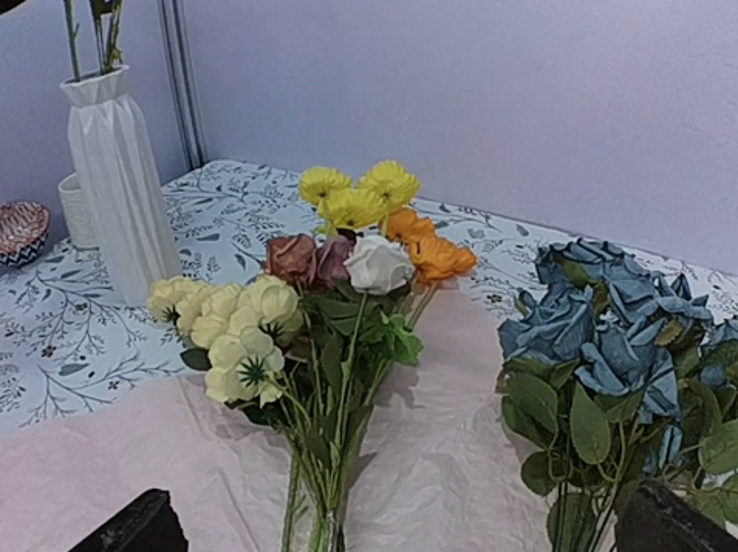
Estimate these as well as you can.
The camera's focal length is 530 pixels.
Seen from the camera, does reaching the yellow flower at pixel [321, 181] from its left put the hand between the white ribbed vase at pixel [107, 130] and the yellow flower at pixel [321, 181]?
Yes
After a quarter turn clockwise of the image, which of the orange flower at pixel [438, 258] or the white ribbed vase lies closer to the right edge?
The white ribbed vase
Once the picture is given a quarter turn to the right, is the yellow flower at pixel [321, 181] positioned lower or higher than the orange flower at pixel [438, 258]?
Higher
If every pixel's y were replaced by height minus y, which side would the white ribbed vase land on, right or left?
Left
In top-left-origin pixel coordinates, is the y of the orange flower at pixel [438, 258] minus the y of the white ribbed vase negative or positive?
Positive
